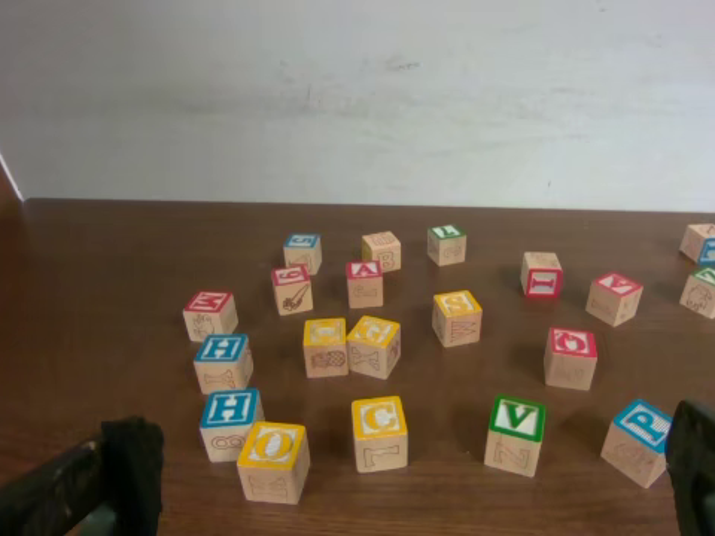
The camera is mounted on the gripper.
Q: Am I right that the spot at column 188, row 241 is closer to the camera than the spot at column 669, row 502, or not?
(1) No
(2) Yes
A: 1
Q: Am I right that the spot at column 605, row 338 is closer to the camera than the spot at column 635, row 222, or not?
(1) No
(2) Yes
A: 2
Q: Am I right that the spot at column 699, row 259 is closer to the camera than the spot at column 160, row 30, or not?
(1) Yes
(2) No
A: 1
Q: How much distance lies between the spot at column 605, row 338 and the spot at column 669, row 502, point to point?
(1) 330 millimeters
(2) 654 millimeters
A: 1
